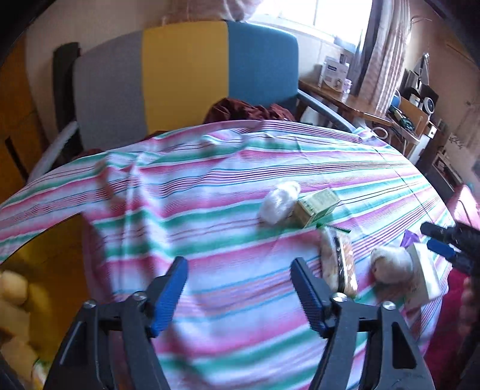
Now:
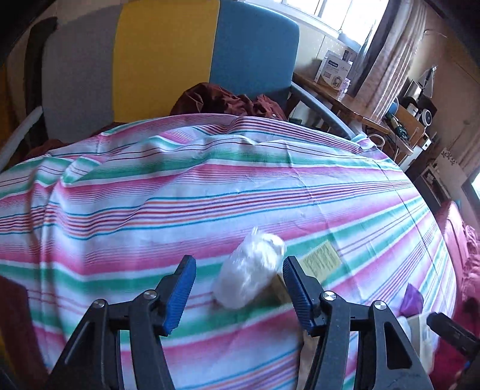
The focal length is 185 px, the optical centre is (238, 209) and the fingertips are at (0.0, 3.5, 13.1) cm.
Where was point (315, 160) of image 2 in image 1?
[319, 147]
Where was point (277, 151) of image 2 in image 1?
[290, 142]
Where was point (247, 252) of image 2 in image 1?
[278, 187]
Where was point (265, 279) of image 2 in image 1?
[290, 202]
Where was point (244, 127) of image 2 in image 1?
[265, 127]
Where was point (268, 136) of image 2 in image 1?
[282, 133]
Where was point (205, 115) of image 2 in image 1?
[236, 121]
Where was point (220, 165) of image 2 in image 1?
[253, 151]
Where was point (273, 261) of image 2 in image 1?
[293, 193]
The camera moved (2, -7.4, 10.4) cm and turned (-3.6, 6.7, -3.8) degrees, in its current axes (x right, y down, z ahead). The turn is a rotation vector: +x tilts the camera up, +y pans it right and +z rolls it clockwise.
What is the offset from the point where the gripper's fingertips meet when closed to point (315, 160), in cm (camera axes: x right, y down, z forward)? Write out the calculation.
Same point in image 1: (319, 147)
Lens distortion: too large to triangulate
Depth ~ 30.4 cm
Right of the camera ~ 13.8 cm
Down from the camera ~ -8.8 cm
Offset = (right, down, depth) - fingertips = (13.8, -8.8, 30.4) - (0.0, 3.5, 13.1) = (13.8, -12.3, 17.3) cm
Between the fingers? no
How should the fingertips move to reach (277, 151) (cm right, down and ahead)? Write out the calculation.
Same point in image 1: (290, 142)
Lens distortion: too large to triangulate
Depth ~ 26.5 cm
Right of the camera ~ 5.9 cm
Down from the camera ~ -8.8 cm
Offset = (right, down, depth) - fingertips = (5.9, -8.8, 26.5) - (0.0, 3.5, 13.1) = (5.9, -12.3, 13.4) cm
Between the fingers? no
